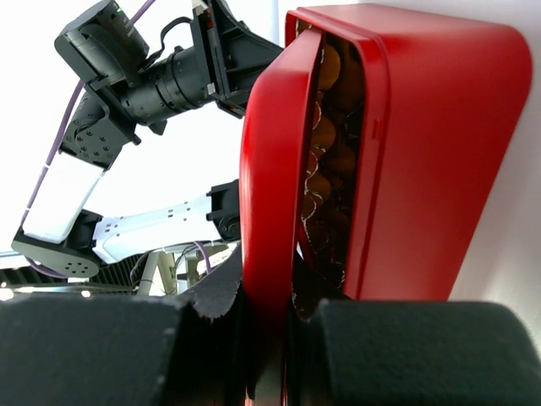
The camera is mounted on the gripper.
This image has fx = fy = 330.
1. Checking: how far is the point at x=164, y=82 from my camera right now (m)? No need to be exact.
0.33 meters from the camera.
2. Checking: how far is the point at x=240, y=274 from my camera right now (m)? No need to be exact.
0.10 meters from the camera.
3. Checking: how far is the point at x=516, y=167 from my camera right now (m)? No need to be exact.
0.12 meters from the camera.
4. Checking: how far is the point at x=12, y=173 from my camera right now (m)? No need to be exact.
0.78 meters from the camera.
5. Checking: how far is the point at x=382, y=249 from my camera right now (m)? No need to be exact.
0.14 meters from the camera.
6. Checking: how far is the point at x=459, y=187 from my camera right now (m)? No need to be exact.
0.13 meters from the camera.
